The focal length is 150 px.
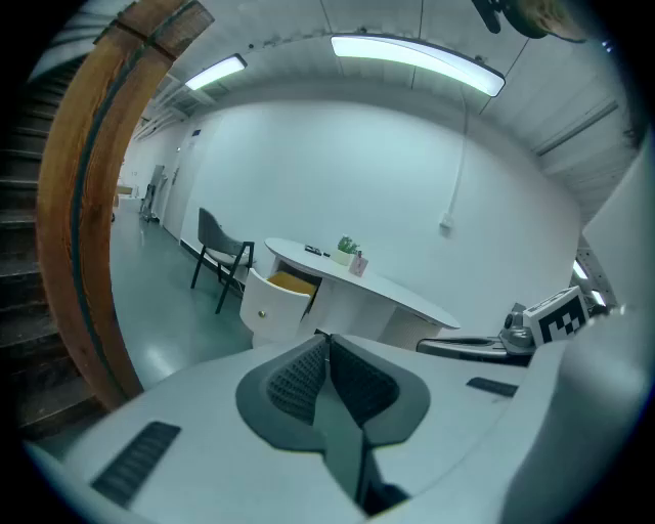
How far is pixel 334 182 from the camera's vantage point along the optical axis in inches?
49.83

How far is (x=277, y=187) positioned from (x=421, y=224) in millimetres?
1340

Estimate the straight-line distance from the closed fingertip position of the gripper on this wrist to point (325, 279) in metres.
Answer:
0.70

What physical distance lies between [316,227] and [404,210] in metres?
0.74

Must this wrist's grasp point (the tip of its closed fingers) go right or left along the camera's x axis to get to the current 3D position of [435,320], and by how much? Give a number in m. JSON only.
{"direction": "right", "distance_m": 0.537}

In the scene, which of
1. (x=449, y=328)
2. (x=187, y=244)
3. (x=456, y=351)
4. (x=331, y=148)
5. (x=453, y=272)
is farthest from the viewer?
(x=187, y=244)

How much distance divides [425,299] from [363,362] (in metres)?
1.30

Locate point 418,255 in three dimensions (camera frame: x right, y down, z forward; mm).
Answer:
(717, -24, 1105)

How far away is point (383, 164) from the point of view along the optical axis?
44.93 inches

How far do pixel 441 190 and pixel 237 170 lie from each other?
2136 mm

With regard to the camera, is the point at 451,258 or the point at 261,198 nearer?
the point at 451,258

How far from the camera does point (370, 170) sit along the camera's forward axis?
3.847 feet

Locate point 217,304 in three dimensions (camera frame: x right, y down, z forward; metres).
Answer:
(-1.015, 0.432, 1.245)

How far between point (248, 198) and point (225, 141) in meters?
1.15

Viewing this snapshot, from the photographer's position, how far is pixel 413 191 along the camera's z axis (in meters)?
1.09

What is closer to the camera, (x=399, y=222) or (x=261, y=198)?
(x=399, y=222)

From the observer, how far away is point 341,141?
122.9 centimetres

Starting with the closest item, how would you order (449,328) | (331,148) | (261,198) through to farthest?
(449,328), (331,148), (261,198)

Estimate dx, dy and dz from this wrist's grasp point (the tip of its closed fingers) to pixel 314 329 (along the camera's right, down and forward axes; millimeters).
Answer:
(-83, 409, 848)

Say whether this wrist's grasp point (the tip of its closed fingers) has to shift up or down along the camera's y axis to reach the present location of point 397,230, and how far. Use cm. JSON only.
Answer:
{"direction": "up", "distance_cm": 27.1}

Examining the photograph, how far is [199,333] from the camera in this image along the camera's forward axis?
0.87m

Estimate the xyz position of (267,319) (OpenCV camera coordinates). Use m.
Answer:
(-0.217, 0.229, 0.533)

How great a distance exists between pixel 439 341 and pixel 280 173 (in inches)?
66.47

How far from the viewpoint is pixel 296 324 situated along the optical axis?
0.57 metres

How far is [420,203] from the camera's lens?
1081 mm

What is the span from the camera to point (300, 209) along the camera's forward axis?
1.36 m
